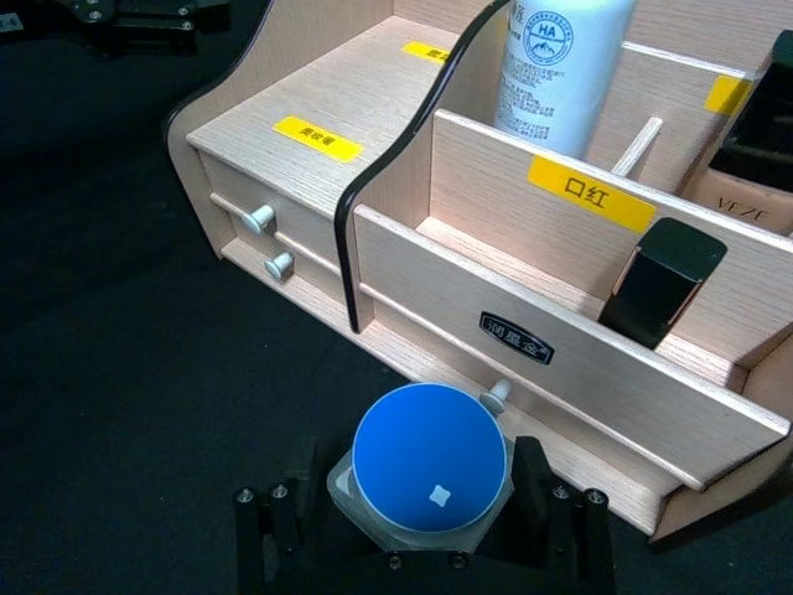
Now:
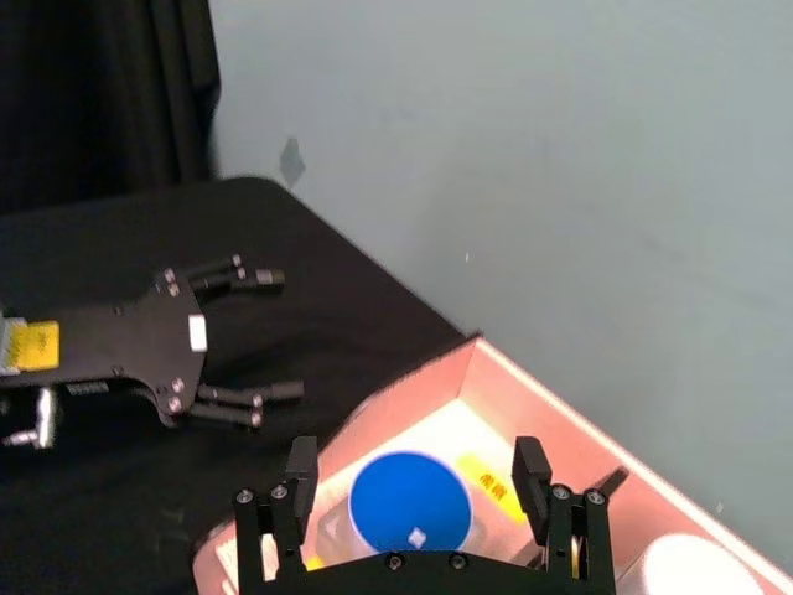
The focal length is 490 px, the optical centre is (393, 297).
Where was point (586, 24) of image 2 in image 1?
out of view
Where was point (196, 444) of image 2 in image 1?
[159, 157]
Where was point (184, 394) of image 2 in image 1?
[102, 7]
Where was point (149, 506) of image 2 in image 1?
[130, 204]
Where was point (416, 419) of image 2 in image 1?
[355, 28]
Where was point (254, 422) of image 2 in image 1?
[187, 26]
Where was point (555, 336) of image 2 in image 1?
out of view
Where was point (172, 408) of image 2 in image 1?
[95, 18]
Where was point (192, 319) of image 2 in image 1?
out of view
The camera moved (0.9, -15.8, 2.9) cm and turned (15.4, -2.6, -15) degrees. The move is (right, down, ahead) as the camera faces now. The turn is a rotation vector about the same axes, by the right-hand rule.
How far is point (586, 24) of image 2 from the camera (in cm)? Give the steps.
In image 1: out of view, so can't triangulate
Estimated depth ≈ 33.3 cm
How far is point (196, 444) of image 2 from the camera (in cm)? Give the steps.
In image 1: (159, 157)
Lens distortion: small
Without the rotation = (159, 157) rotated by (-15.4, 2.6, 15) degrees = (221, 244)
Parallax in y = 244 − 444 = -200 px
Pixels from centre = 244 − 297 = -53 px
Depth = (focal length × move down − pixels from centre × move ahead) / parallax = (490 × (-15.8) − (-53) × 2.9) / (-200) = (-7742 − (-153.7)) / (-200) = -7588.3 / (-200) = 37.9 cm
